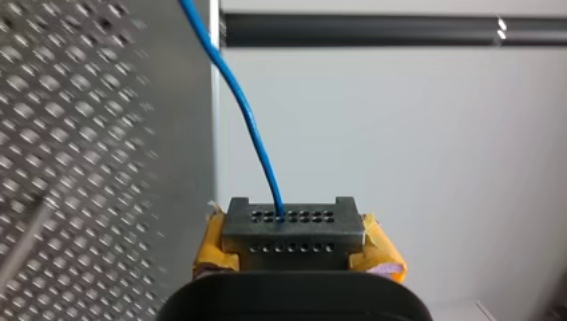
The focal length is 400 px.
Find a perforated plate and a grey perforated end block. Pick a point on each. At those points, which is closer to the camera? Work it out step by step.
Perforated plate: pixel (107, 142), depth ~ 31.0 cm
Grey perforated end block: pixel (308, 238), depth ~ 11.5 cm
Comparison: 11.5 < 31.0
Closer: grey perforated end block
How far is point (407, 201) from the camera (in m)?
1.255
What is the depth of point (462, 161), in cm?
122.9
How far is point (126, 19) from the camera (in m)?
0.274
